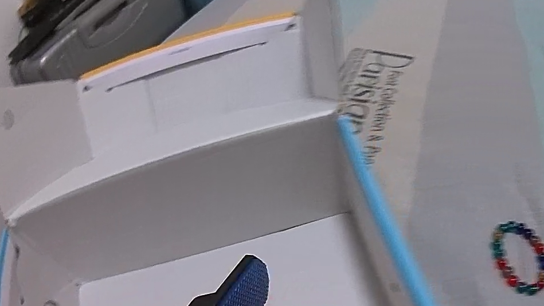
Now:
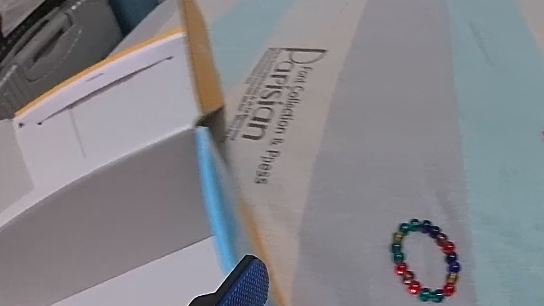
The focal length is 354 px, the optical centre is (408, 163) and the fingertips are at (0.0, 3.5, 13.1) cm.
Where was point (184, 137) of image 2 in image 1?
[323, 122]
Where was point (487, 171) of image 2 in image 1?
out of view
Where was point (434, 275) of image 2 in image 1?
[528, 271]
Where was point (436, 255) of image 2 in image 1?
[529, 254]
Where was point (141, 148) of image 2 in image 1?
[266, 128]
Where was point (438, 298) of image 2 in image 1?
[532, 291]
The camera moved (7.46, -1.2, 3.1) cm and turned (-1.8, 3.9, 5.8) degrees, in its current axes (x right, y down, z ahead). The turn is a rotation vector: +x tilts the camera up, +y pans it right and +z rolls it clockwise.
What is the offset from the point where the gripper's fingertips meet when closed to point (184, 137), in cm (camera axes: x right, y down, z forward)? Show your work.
In image 1: (323, 122)
Lens distortion: too large to triangulate
Depth by eye ~ 20.6 cm
Right of the camera ~ -15.3 cm
Down from the camera ~ -1.7 cm
Offset = (right, down, depth) - fingertips = (-15.3, -1.7, 20.6) - (0.0, 3.5, 13.1) = (-15.3, -5.2, 7.5) cm
Is that point where the fingertips would close? no
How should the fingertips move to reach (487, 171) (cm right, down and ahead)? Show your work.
In image 1: out of view, so can't triangulate
Depth by eye ~ 34.2 cm
Right of the camera ~ 7.8 cm
Down from the camera ~ 0.8 cm
Offset = (right, down, depth) - fingertips = (7.8, 0.8, 34.2) - (0.0, 3.5, 13.1) = (7.8, -2.7, 21.1) cm
Is that point where the fingertips would close? no
